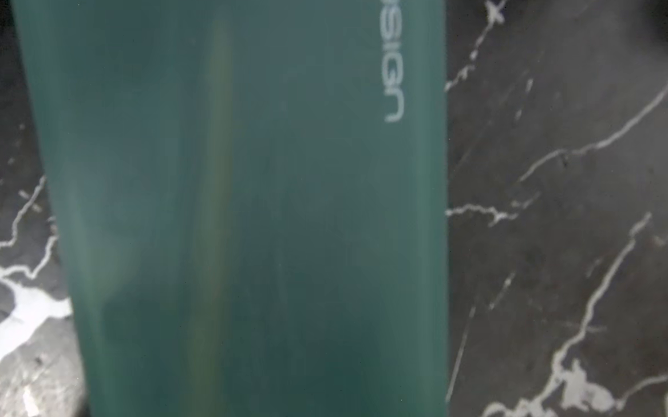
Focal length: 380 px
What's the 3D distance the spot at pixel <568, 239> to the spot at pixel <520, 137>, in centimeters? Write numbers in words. Three centimetres
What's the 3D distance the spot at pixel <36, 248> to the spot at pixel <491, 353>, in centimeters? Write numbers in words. Twelve centimetres
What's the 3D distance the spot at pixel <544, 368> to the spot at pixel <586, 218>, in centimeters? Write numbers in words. Four centimetres
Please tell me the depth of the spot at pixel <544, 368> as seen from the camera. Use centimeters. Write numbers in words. Eleven centimetres
